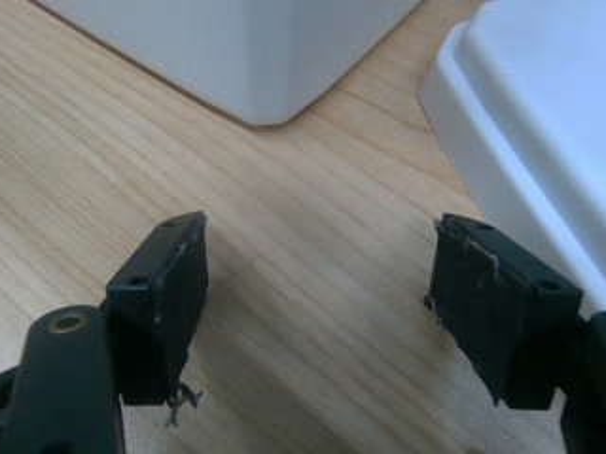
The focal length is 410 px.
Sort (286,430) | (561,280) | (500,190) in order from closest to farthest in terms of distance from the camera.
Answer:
1. (561,280)
2. (286,430)
3. (500,190)

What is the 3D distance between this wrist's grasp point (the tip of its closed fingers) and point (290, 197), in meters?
0.019

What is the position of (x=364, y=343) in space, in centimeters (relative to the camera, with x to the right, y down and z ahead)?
(1.5, 2.9, 10.2)

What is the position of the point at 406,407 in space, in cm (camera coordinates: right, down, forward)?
(2.3, 4.1, 9.5)

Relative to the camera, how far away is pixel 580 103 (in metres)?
0.107

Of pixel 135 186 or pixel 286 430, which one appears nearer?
pixel 286 430

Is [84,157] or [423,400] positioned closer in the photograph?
[423,400]

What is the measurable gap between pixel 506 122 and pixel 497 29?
0.098 ft

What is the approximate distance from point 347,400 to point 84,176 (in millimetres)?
99

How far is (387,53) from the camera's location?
156 mm

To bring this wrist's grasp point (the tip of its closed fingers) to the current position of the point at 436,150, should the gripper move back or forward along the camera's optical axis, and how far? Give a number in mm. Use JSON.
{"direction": "forward", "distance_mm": 21}

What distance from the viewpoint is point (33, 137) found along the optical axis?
12.9cm

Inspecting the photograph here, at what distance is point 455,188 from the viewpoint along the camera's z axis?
12.7 centimetres

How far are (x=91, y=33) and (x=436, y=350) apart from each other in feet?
0.514

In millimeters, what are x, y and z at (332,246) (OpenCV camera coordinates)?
(8, 5, 115)

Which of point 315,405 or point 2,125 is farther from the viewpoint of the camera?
point 2,125

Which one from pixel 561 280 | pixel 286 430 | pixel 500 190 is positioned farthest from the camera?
pixel 500 190

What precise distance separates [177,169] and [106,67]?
5.7 centimetres

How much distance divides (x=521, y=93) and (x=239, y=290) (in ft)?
0.292

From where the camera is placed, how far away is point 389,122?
0.139 m

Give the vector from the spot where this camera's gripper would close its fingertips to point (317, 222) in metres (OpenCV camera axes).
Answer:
(0.002, -0.008, 0.006)

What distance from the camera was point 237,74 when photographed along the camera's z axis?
110 millimetres

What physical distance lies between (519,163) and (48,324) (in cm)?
11.1

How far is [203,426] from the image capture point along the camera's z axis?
91 mm

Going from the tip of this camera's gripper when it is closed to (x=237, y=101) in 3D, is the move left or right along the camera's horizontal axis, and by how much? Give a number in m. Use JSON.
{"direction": "left", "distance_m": 0.022}

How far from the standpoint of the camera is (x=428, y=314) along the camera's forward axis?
10.6 centimetres

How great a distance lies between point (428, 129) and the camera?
0.138 meters
